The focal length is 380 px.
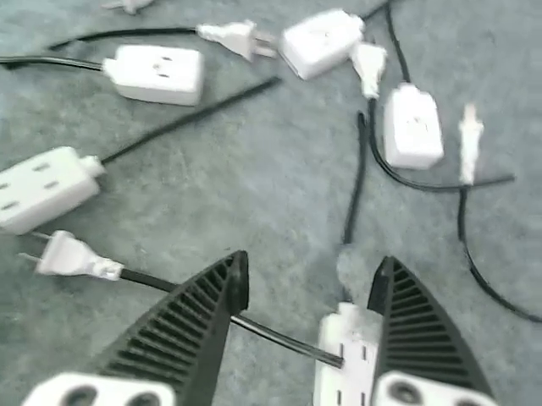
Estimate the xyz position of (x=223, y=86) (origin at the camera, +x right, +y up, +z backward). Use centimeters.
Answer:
(-3.8, 7.8, -25.7)

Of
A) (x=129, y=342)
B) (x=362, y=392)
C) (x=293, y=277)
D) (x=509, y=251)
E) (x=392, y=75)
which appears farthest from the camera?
(x=392, y=75)

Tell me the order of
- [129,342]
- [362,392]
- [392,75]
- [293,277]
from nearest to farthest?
[129,342], [362,392], [293,277], [392,75]

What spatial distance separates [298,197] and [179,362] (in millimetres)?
162

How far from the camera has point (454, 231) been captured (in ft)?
0.795

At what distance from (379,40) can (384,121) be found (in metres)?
0.071

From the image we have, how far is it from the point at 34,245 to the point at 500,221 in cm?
28.1

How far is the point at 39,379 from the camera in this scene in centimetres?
19.3

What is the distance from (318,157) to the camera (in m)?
0.248

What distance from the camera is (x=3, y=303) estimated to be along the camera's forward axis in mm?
202

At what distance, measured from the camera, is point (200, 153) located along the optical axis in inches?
9.43

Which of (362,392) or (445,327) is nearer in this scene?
(445,327)

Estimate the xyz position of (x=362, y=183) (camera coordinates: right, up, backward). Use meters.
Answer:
(0.054, 0.012, -0.245)

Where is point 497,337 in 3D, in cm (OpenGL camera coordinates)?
(12.8, -7.9, -22.5)

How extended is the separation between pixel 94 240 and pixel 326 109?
6.56 inches

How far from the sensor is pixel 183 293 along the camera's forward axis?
0.344 feet

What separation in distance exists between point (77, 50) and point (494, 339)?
0.317 metres

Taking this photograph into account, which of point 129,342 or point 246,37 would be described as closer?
point 129,342

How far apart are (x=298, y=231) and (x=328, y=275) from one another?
0.031 m

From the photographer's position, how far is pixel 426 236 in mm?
239

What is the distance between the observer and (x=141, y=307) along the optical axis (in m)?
0.209

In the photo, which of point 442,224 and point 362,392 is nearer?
point 362,392

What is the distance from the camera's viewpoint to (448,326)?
95 mm
